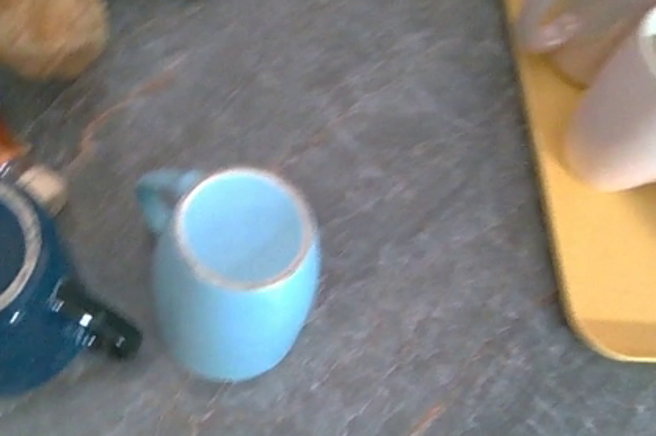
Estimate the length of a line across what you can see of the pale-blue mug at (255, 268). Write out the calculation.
Physical size ≈ 7.6 cm
Opposite edges: (153, 283), (321, 259)
Apparent size = √((321 - 153)² + (283 - 259)²) = 170 px
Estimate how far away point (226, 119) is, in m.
0.396
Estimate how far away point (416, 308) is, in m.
0.364
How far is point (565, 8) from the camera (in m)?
0.411
